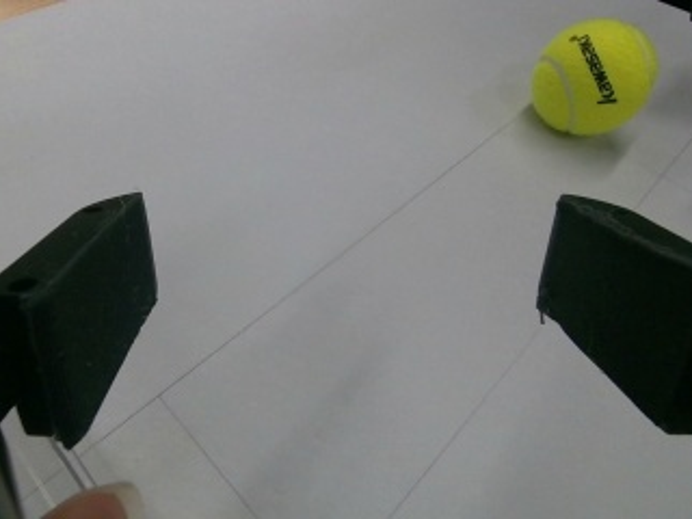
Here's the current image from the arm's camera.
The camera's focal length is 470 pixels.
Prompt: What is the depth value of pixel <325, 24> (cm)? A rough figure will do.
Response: 36 centimetres

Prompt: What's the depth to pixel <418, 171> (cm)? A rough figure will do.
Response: 28 centimetres

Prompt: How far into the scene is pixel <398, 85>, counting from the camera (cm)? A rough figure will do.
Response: 33 centimetres

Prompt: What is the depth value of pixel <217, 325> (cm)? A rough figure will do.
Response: 20 centimetres

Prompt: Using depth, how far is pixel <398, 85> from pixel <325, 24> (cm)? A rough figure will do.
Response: 9 centimetres

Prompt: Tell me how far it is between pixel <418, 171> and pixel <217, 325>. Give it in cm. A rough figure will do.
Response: 15 centimetres

